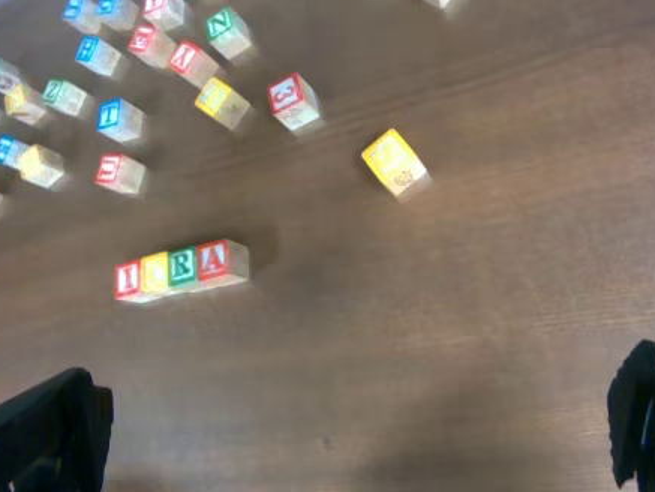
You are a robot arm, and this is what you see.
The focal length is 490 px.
> Is the breadth of the block at column 393, row 162 smaller than 0.06 m? Reply YES or NO.
YES.
> How far is the cube at column 120, row 174 from me, looking through this camera?
0.464 m.
> How long would the block at column 393, row 162 be if I held it up to a ruler?
0.041 m.
